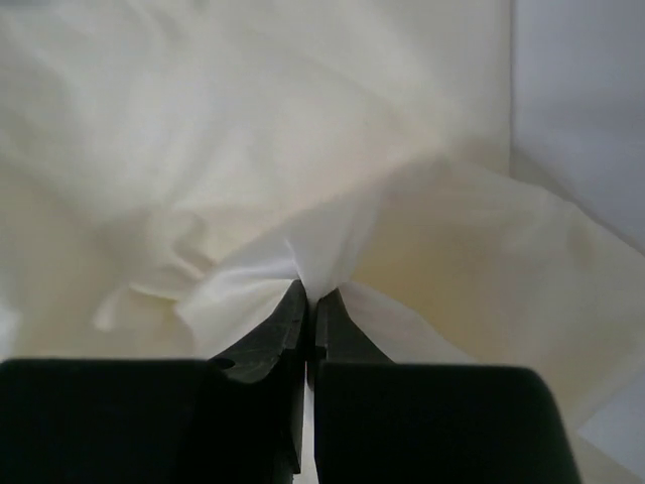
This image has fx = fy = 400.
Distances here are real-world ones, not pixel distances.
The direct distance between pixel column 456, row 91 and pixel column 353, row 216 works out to 8.9cm.
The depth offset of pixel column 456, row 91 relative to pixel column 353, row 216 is -3.2cm.
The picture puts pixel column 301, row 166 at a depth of 25.2cm.
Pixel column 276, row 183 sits 26.1cm from the camera.
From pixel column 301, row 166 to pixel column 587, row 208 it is 16.2cm.
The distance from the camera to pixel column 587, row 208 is 20.4cm.
